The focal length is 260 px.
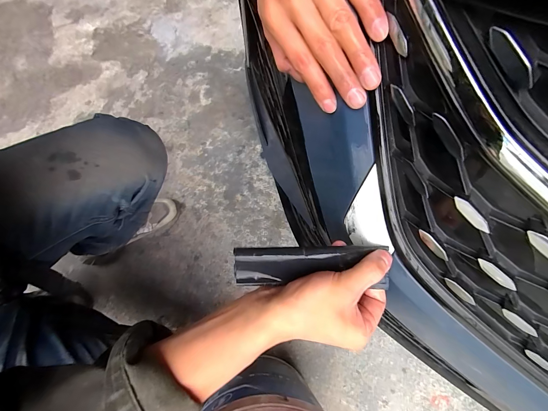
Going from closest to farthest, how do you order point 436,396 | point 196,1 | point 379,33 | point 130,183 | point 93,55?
point 379,33
point 130,183
point 436,396
point 93,55
point 196,1

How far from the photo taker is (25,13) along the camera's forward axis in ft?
2.779

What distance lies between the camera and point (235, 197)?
75.4 centimetres

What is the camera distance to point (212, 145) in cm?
80.2

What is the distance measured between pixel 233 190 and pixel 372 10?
0.621m

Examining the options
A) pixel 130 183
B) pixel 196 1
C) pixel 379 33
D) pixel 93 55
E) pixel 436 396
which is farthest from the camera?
pixel 196 1

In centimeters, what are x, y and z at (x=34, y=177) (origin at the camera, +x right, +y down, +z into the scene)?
(-28.9, -3.3, 30.8)

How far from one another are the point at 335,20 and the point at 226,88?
0.754 meters

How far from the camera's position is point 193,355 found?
212mm

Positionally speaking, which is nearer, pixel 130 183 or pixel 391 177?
pixel 391 177

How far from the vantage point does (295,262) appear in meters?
0.232

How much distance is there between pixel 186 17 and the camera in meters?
0.933

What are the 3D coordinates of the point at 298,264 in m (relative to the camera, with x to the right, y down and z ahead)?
(0.022, 0.053, 0.232)

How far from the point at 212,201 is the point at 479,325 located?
64.9 centimetres

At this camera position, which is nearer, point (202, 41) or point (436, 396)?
point (436, 396)

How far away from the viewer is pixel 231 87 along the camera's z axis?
87.0 cm

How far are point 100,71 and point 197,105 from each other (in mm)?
330

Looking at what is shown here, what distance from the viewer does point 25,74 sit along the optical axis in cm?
79.4

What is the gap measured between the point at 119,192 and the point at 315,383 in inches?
24.67

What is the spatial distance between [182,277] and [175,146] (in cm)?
39.3

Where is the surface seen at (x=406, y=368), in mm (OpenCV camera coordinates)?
(339, 417, 656)

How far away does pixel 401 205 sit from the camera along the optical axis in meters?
0.218

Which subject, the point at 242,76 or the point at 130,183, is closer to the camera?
the point at 130,183
